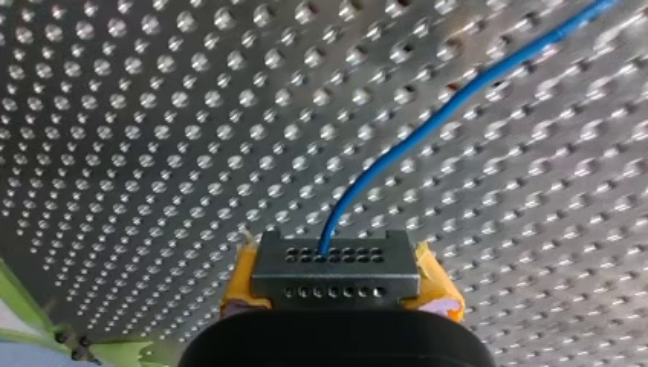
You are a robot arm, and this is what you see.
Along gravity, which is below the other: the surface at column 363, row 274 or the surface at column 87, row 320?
The surface at column 87, row 320.

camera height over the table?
198 millimetres.

